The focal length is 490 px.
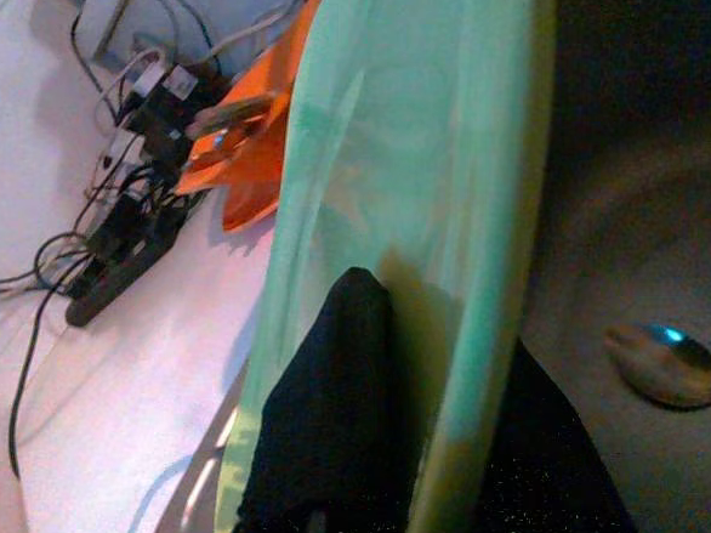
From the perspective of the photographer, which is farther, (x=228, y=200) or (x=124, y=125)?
(x=124, y=125)

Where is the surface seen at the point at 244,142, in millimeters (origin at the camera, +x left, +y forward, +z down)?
(71, 312, -80)

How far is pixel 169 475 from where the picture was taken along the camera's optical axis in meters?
0.284

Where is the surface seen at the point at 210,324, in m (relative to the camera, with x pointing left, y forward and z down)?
(0.108, 0.366, 0.043)

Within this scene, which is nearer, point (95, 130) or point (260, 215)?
point (260, 215)

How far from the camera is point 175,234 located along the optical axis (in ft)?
1.930

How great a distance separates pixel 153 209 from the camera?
1.980 feet

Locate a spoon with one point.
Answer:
[671, 368]

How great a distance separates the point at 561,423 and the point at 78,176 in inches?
35.03

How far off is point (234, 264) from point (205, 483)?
0.654 ft

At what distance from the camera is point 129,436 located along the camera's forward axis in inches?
14.15

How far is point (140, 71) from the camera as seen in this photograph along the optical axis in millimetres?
749

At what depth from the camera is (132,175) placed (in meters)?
0.670

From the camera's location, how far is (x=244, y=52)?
0.633 meters

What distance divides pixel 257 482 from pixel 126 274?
2.005ft

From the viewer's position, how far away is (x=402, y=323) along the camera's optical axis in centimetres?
8.2

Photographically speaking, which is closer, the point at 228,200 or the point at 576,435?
the point at 576,435

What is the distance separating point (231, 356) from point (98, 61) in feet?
2.387
